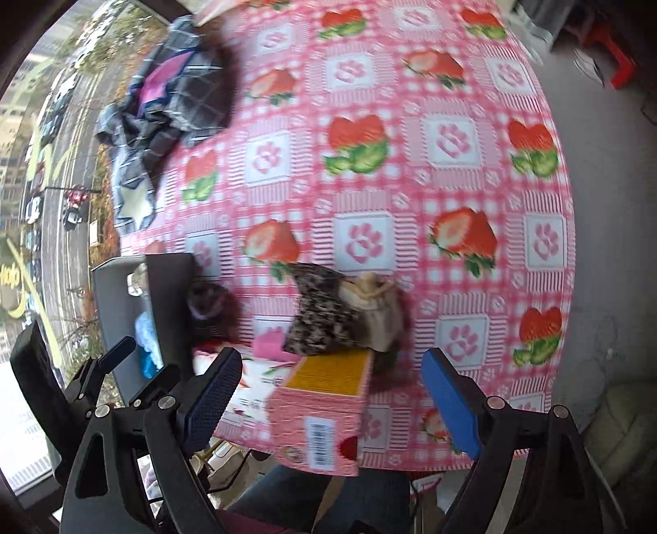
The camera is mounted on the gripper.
- camera depth of the point at (186, 142): 0.323 m
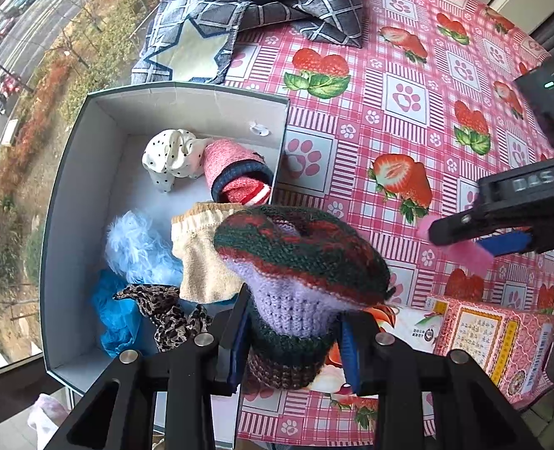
- camera depth of the point at (351, 89): 0.293 m
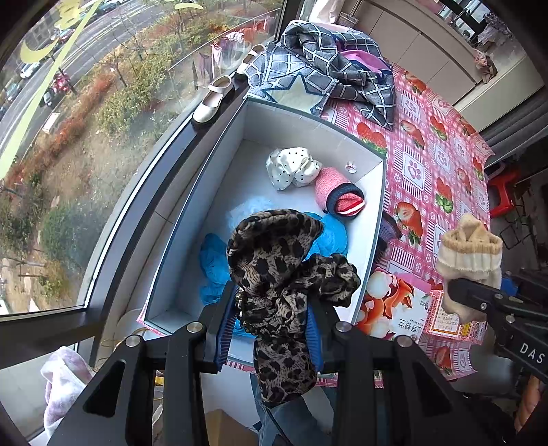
- camera depth of the point at (336, 261): 0.101 m
